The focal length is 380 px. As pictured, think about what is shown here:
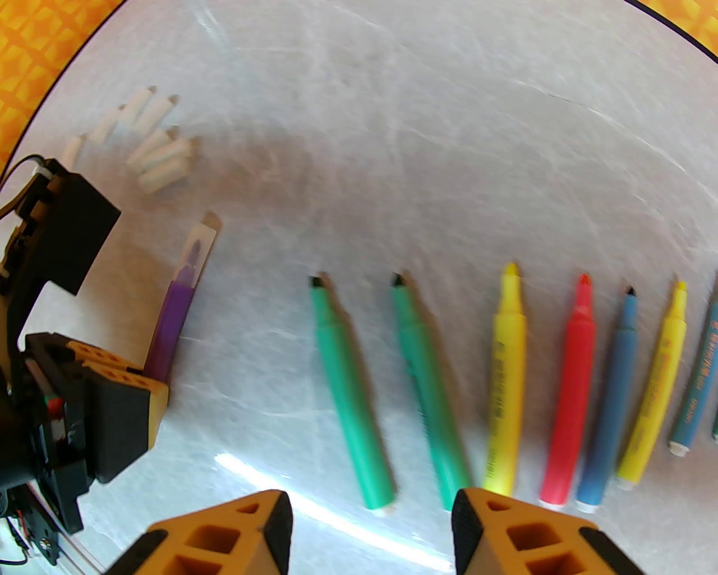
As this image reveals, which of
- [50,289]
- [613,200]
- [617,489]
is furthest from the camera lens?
[50,289]

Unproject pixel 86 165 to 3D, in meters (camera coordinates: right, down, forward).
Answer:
(-0.250, -0.130, 0.248)

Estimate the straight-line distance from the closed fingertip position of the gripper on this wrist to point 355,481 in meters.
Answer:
0.097

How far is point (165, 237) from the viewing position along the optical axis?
0.218 m

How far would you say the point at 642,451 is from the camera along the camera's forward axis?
0.477 feet

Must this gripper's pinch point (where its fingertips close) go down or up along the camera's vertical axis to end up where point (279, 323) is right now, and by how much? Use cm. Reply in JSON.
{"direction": "up", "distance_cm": 4.1}

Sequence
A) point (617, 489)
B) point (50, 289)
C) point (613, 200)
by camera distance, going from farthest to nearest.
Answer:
point (50, 289) → point (613, 200) → point (617, 489)

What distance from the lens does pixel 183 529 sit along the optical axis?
6.3 cm

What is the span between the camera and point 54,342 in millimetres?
147

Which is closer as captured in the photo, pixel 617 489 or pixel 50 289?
pixel 617 489

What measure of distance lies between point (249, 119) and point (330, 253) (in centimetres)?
11.8

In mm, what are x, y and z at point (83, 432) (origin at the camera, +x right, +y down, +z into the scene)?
(-116, 51, 116)

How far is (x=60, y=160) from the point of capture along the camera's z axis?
25.9cm

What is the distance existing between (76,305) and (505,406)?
0.969ft

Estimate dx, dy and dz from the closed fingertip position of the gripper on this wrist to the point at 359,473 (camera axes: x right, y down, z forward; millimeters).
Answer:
(-3, 30, 80)

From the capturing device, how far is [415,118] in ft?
0.677

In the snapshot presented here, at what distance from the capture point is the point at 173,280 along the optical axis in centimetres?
21.0

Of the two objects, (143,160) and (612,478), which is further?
(143,160)

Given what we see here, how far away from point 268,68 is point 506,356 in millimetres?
252

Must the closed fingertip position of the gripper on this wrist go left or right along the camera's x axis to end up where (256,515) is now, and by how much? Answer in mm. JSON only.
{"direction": "left", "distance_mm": 26}

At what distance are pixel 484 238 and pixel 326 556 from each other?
0.193m

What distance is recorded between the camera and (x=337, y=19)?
232 millimetres

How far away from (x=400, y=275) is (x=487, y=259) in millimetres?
47

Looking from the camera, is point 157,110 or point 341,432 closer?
point 341,432

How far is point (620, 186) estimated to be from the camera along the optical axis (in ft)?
0.598

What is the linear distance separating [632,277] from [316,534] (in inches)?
9.02

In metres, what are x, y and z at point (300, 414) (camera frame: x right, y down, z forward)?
(-0.031, 0.055, 0.188)
